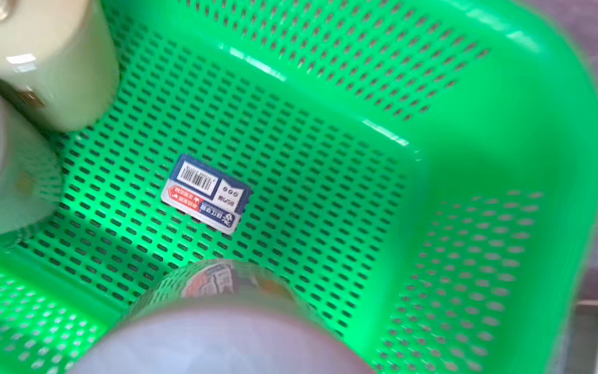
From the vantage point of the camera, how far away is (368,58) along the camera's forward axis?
26.9 centimetres

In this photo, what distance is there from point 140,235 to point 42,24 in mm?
126

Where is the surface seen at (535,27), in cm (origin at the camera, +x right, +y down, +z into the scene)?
(11.1, -7.1, 23.2)

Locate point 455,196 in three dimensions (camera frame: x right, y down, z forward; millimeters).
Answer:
(91, 7, 267)

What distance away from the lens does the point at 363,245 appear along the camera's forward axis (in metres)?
0.28

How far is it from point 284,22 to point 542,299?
0.646 feet

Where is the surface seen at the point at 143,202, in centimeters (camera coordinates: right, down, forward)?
(-10.7, 0.9, 25.4)

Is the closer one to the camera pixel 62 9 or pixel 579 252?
pixel 62 9

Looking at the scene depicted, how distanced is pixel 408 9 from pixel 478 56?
4.5cm

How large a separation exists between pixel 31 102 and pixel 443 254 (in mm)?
249

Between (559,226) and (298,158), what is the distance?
146 mm

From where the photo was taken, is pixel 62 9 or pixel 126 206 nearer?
pixel 62 9

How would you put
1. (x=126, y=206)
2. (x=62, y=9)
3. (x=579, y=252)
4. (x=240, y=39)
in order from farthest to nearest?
1. (x=240, y=39)
2. (x=126, y=206)
3. (x=579, y=252)
4. (x=62, y=9)

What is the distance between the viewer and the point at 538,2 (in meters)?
0.37

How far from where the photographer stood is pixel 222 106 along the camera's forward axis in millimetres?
283

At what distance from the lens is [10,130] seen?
0.569 ft

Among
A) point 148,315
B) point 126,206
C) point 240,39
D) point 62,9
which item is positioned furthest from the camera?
point 240,39

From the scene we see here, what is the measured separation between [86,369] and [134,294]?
199mm

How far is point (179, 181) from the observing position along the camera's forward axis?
0.26m

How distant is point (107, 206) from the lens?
0.815 feet

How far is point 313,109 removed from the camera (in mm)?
299

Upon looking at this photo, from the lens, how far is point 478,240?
0.23 metres

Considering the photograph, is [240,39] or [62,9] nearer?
[62,9]
